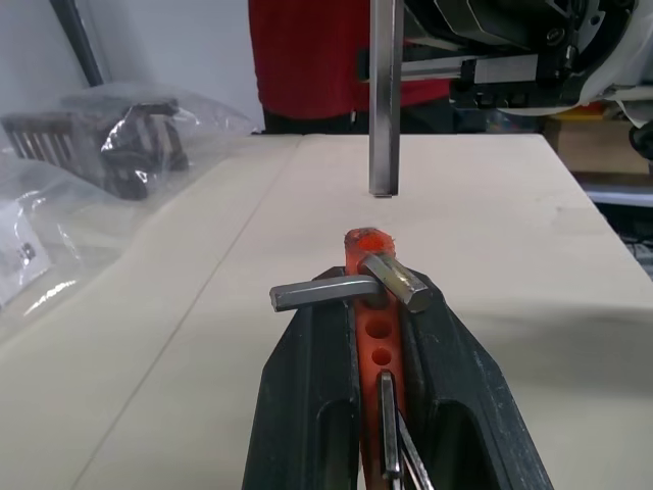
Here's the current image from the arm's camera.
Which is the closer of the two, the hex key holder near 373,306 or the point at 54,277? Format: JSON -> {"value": "hex key holder near 373,306"}
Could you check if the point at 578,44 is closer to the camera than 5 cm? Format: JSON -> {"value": false}
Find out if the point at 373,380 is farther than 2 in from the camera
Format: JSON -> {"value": true}
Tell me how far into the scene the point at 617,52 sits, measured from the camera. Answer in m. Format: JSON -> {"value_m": 0.118}
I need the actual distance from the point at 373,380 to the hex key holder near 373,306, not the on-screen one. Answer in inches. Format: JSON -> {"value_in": 0.5}
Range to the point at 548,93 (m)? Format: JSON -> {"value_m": 0.120}
